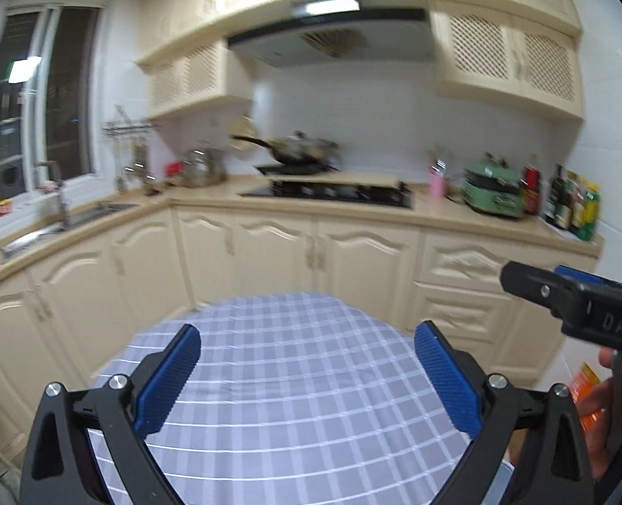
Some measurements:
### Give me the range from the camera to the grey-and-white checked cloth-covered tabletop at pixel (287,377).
35 cm

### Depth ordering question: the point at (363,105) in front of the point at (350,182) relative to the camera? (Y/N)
N

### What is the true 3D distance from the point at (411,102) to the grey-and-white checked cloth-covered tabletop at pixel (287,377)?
139 cm

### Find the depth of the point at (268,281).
121 cm

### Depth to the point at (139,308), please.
114 cm

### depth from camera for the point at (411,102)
117 cm

